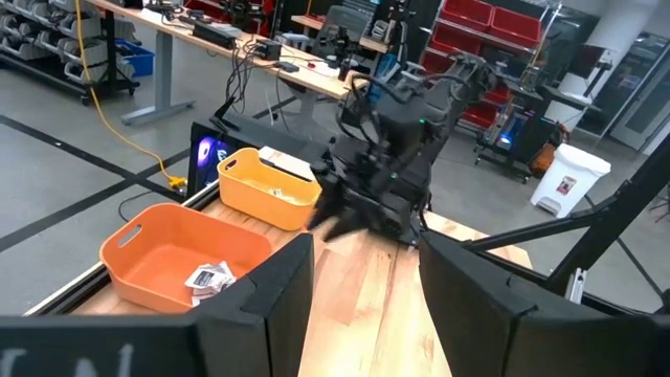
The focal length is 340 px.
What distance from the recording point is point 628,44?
3959 mm

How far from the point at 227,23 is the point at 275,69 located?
845mm

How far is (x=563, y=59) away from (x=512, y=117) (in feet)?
2.46

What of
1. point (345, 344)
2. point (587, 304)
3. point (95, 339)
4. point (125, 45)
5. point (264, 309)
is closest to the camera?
point (95, 339)

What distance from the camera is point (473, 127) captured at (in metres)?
4.27

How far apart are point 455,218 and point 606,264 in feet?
4.35

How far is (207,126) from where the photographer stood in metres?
1.32

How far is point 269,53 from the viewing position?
197.5 cm

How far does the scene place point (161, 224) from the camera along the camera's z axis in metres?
0.53

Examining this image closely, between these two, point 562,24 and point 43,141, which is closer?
point 43,141

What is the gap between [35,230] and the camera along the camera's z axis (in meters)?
1.49

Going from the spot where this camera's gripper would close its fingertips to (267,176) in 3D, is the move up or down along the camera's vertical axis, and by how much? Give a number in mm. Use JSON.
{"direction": "up", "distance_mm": 53}

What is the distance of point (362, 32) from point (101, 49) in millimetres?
1910

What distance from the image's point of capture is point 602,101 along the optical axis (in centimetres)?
453.3

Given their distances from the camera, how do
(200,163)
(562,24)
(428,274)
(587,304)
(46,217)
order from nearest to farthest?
(428,274), (587,304), (200,163), (46,217), (562,24)

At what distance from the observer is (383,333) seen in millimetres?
534

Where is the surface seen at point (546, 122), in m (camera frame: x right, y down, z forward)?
(2.197, -0.730, 3.529)

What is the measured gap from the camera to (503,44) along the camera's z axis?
12.245 feet

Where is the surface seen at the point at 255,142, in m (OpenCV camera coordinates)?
(-0.317, -0.188, 1.315)

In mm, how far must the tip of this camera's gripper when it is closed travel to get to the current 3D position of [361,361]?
437

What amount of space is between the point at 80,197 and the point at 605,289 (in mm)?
3391

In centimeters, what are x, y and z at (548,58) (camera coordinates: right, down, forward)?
(227.6, -144.4, 363.2)

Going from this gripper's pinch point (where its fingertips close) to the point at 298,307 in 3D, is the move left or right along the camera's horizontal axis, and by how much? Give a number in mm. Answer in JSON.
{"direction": "left", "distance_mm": 19}

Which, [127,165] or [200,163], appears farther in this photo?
[127,165]

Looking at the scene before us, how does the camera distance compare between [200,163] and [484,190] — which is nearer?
[200,163]

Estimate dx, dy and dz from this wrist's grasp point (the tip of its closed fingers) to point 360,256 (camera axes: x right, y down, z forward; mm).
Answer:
(35, 110, 567)

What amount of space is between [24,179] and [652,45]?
6.31m
